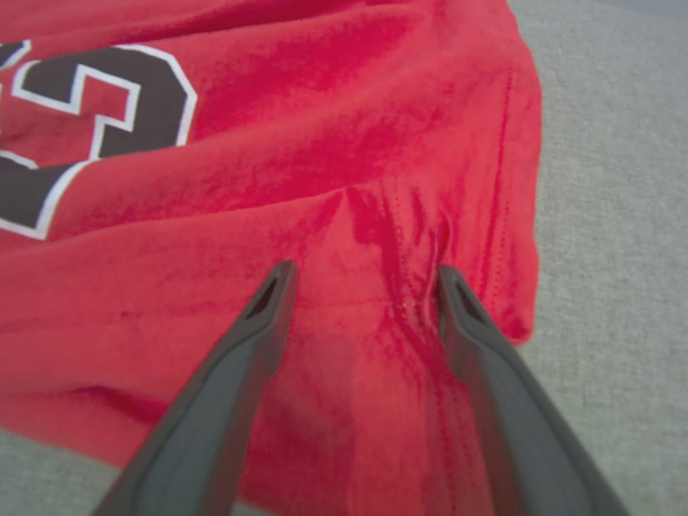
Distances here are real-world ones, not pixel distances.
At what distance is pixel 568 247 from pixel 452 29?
111 mm

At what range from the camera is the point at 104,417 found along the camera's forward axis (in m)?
0.098

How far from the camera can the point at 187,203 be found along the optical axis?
0.116 m

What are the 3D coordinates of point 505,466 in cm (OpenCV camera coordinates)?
(2.8, 3.6, 5.8)

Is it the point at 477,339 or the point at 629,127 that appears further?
the point at 629,127

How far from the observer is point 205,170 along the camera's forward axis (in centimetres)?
11.7

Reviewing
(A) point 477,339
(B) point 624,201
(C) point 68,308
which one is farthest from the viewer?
(B) point 624,201

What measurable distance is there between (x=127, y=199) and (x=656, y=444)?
0.178 metres

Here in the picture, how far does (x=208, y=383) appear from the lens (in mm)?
69

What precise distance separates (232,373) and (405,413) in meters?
0.053

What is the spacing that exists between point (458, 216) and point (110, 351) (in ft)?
0.370

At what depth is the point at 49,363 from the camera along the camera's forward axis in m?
0.096

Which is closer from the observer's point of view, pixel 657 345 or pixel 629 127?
pixel 657 345

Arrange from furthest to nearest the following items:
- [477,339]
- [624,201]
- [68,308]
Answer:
1. [624,201]
2. [68,308]
3. [477,339]

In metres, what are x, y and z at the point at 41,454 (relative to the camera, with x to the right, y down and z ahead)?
(-0.079, 0.051, 0.093)

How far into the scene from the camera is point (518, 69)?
0.144 meters

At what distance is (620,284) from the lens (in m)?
0.113

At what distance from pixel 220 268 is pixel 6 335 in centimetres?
6.0

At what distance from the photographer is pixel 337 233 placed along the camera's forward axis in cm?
11.5

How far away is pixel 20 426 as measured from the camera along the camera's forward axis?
9.6cm

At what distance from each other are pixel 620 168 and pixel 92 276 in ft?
0.630

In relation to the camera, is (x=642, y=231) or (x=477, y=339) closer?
(x=477, y=339)

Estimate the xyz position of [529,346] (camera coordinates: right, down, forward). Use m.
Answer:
(0.058, 0.028, 0.105)
